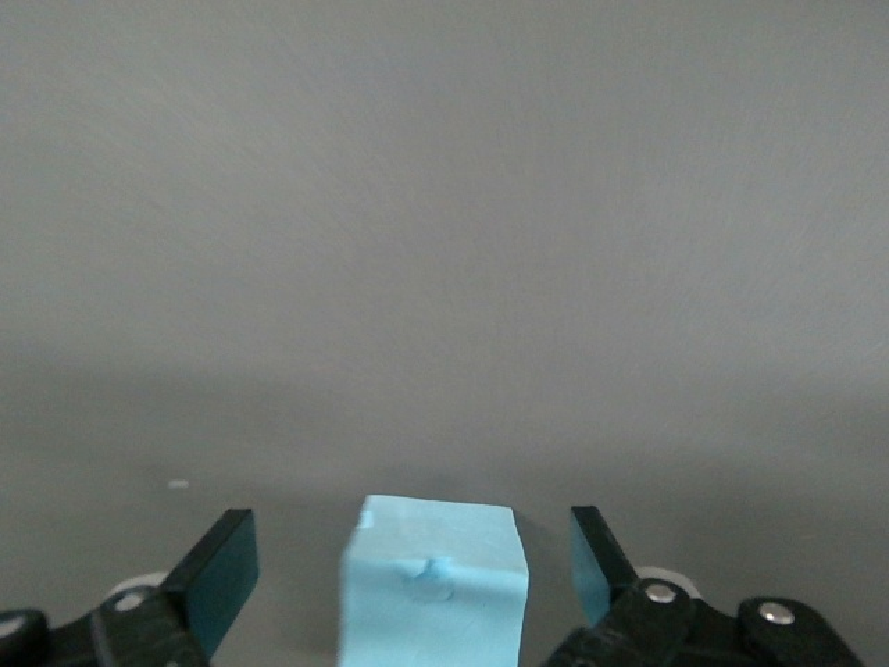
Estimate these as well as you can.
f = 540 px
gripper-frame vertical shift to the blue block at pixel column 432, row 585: 2.5 cm down.
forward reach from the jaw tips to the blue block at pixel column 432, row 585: 1.9 cm.
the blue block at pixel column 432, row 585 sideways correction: 0.5 cm to the right.
